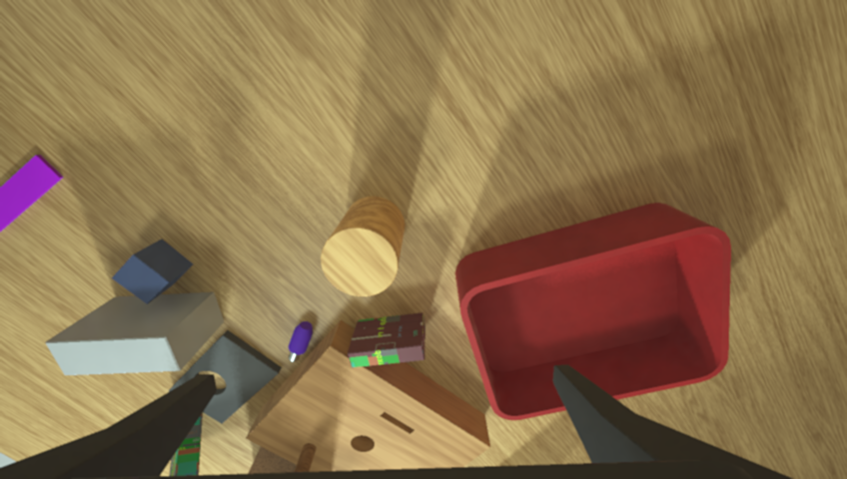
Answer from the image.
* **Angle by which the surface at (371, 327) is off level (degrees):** 90
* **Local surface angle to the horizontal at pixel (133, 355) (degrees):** 0
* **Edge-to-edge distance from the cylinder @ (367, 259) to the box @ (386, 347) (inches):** 2.5
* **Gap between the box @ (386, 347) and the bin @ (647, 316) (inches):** 1.4
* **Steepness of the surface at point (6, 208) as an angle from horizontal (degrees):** 0
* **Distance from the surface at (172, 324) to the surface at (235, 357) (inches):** 3.0
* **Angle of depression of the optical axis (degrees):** 67
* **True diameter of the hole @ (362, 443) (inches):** 0.9
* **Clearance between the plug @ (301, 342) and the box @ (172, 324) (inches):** 2.4
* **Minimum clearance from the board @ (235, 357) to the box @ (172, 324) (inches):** 0.4
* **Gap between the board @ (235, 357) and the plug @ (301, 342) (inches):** 0.9
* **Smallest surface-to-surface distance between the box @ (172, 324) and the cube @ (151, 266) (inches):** 0.3
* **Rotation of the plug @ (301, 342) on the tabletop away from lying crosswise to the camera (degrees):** 66
